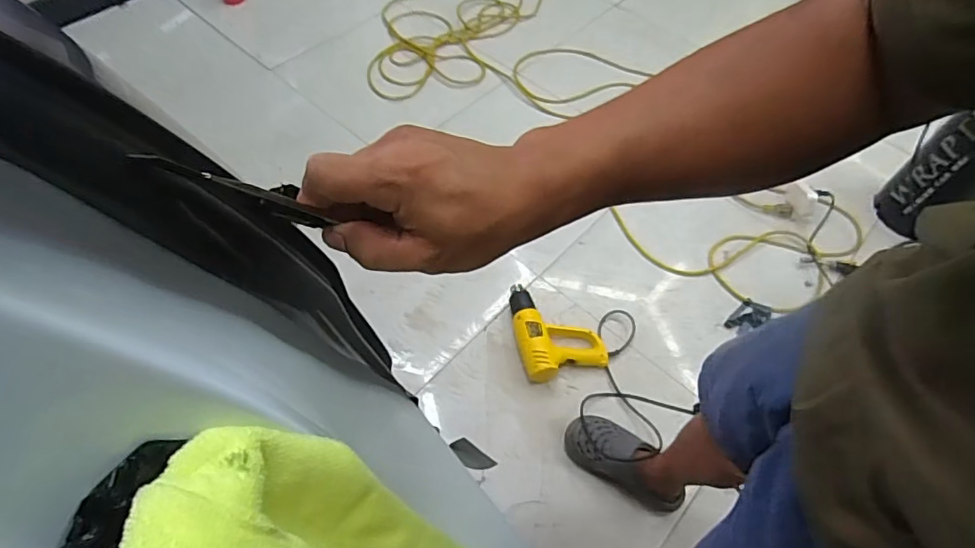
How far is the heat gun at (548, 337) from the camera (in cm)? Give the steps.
Opposite edges: (518, 284), (543, 382)
Real size ≈ 24.9 cm
Apparent size = √((543 − 518)² + (382 − 284)²) = 101 px
Focal length ≈ 540 px
Depth = focal length × real size / apparent size = 540 × 24.9 / 101 = 133.1 cm
